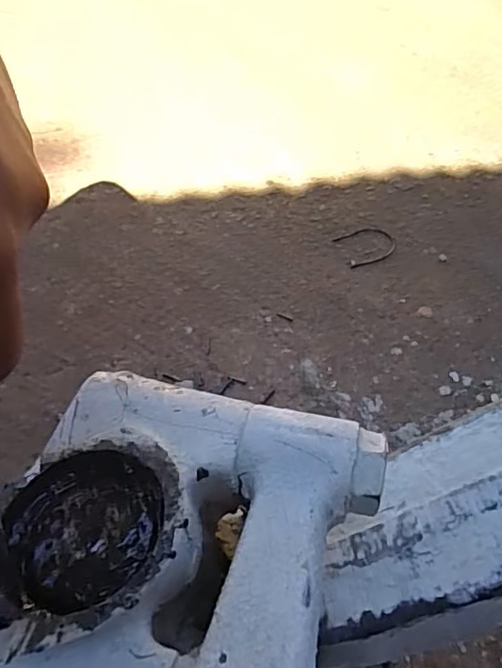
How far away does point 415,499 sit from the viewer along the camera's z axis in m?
0.300

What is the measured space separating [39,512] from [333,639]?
161 mm

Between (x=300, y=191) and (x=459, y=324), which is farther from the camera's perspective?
(x=300, y=191)

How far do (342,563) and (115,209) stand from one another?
30.00 inches

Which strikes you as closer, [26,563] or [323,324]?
[26,563]

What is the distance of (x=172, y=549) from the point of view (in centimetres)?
22.5

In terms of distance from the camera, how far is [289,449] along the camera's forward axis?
26.1 centimetres

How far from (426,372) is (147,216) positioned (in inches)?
20.18

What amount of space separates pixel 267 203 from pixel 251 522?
742 mm

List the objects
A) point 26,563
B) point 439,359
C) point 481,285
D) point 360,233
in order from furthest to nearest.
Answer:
1. point 360,233
2. point 481,285
3. point 439,359
4. point 26,563

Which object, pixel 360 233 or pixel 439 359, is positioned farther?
pixel 360 233

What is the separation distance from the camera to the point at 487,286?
0.759 metres

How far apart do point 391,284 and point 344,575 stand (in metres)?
0.540

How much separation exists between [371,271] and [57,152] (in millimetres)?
635

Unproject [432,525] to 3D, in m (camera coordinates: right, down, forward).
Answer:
(0.098, 0.102, 0.287)

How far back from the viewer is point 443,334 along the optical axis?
70.4 centimetres

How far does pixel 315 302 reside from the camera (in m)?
0.757

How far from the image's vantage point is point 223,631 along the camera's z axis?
0.692ft

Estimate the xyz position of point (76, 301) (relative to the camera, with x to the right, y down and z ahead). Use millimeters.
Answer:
(-234, -46, 782)

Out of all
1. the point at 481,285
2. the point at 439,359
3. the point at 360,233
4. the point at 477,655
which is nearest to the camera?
the point at 477,655

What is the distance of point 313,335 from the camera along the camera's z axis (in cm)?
71.6

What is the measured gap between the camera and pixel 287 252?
2.721ft

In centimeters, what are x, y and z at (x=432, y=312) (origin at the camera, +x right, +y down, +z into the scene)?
(25.0, -3.0, 73.0)
